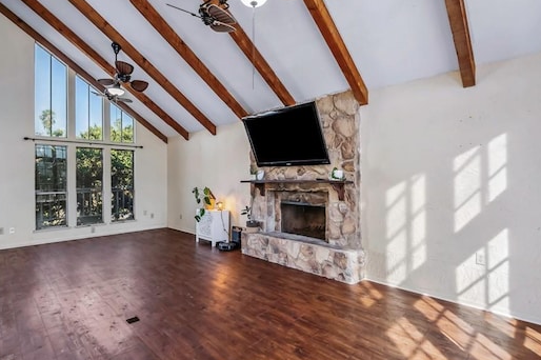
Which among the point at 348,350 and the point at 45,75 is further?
the point at 45,75

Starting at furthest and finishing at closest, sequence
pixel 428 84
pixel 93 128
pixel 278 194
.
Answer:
pixel 93 128, pixel 278 194, pixel 428 84

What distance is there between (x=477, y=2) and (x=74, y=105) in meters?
7.92

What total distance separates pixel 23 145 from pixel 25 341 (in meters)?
5.28

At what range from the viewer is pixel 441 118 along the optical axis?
3.66 m

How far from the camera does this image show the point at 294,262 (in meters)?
4.80

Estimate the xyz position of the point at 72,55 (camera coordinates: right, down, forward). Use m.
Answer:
(-4.42, -2.78, 6.26)

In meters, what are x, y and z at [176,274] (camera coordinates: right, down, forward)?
(-1.45, 1.45, 4.46)

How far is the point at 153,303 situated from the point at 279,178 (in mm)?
3025

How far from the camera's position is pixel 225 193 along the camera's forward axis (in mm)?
6868

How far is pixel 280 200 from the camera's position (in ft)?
18.4

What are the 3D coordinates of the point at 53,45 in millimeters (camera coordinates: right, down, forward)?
(-4913, -3034, 6333)

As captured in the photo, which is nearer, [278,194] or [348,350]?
[348,350]

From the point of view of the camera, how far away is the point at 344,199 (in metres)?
4.52

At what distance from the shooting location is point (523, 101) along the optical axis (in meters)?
3.14

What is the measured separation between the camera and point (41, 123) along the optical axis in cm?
645

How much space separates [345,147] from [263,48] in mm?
1938

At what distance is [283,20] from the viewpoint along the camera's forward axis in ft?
12.2

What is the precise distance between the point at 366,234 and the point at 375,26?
9.06ft

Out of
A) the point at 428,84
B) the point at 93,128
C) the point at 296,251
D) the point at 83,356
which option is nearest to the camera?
the point at 83,356

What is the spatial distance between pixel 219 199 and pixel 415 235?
4.44m

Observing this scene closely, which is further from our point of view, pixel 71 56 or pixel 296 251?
pixel 71 56

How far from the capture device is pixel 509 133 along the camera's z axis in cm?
321
